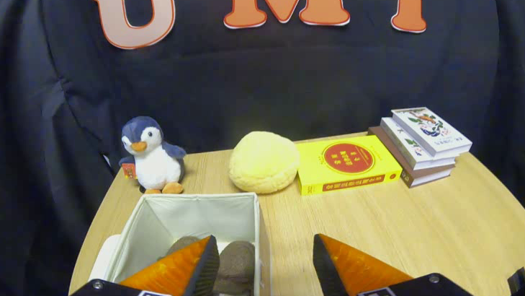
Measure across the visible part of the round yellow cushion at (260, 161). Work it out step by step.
Actual size ≈ 15.1 cm
Endpoints: (230, 156), (297, 169)
Size in the image = √((297 − 230)² + (169 − 156)²) = 68 px
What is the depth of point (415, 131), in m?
0.562
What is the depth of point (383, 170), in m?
0.519
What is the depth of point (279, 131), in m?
0.786
